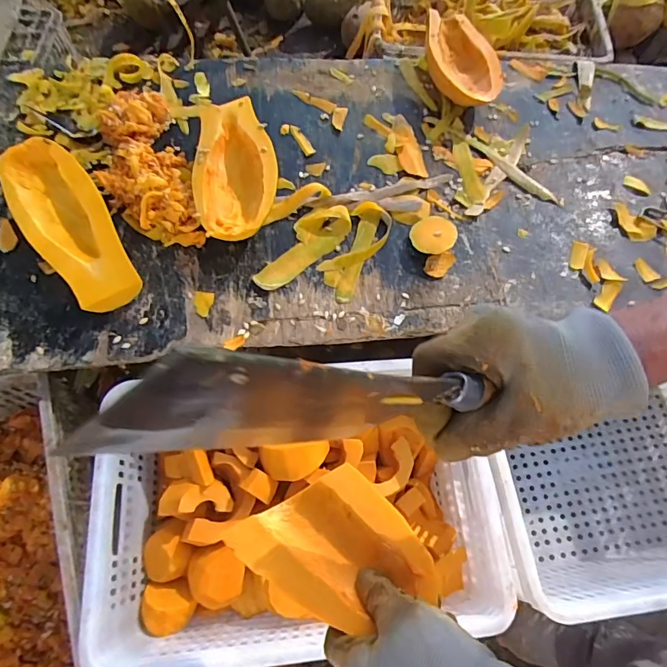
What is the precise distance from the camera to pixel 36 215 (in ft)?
2.13

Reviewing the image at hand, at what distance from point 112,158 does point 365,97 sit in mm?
480

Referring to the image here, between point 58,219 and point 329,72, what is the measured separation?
59.5 cm

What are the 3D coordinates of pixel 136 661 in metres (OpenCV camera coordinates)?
(-0.237, 0.394, 0.546)

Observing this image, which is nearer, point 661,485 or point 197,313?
point 197,313

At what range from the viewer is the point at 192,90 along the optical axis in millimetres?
855

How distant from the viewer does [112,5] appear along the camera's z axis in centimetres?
140.4

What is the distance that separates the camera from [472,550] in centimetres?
67.0

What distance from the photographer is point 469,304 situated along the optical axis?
0.72 metres

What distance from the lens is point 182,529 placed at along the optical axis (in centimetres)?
69.5

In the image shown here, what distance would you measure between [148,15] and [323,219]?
3.489ft

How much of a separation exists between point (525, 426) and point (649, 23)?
1.69 metres

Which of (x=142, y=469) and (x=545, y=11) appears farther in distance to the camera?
(x=545, y=11)

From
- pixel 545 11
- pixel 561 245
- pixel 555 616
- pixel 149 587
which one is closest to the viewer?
pixel 555 616

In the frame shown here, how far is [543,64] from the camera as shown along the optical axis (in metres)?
1.02

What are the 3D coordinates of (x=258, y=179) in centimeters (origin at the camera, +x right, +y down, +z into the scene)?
(-11.7, -23.9, 70.4)

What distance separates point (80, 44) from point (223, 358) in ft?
4.20

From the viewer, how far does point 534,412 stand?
234 mm

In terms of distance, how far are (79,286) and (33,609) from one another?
0.48 meters

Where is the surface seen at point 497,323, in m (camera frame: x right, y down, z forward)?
(0.088, -0.006, 0.243)

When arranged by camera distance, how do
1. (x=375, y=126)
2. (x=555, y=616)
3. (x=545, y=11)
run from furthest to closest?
(x=545, y=11) → (x=375, y=126) → (x=555, y=616)

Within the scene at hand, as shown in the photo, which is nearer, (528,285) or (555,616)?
(555,616)

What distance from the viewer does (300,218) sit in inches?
29.32
